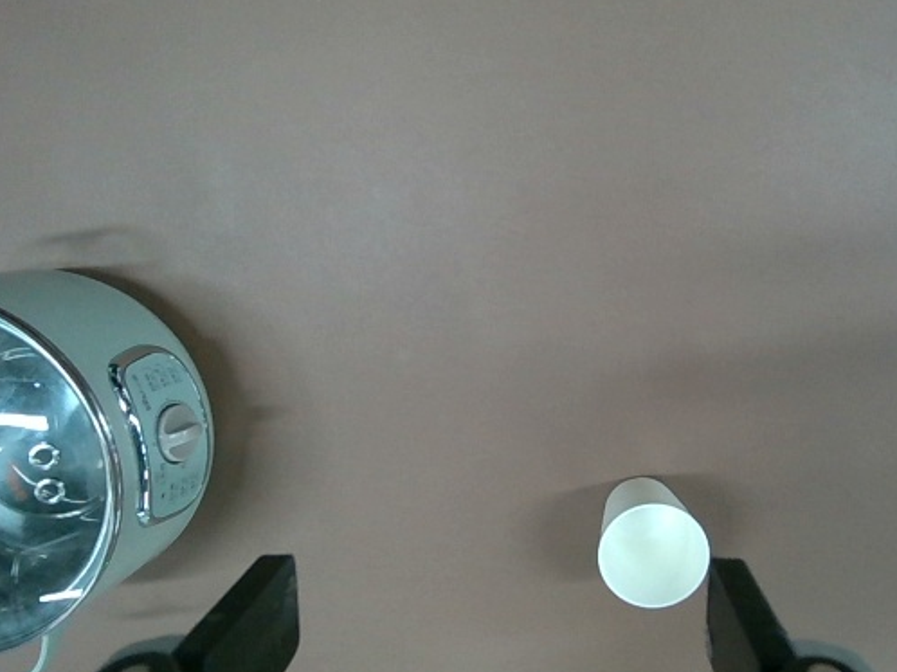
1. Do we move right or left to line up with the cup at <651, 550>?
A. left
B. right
B
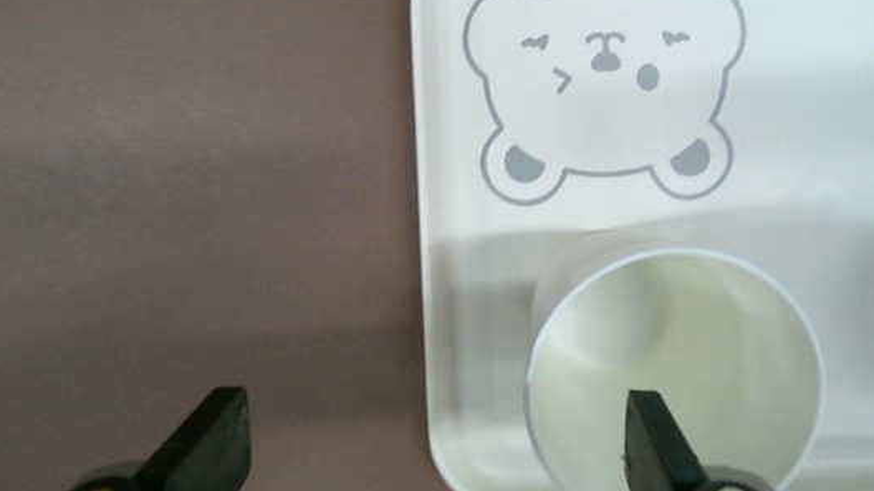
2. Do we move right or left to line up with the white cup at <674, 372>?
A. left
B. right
B
